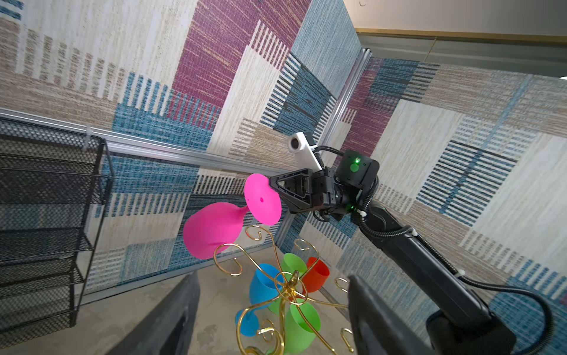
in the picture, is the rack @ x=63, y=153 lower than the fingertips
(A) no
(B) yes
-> (A) no
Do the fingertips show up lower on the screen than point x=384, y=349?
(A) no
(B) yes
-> (A) no
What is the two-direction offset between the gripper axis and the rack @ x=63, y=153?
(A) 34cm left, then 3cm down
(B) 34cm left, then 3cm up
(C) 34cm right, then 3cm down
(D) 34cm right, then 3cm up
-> (A) 34cm left, then 3cm down
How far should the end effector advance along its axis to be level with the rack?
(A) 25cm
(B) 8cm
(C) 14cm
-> (A) 25cm
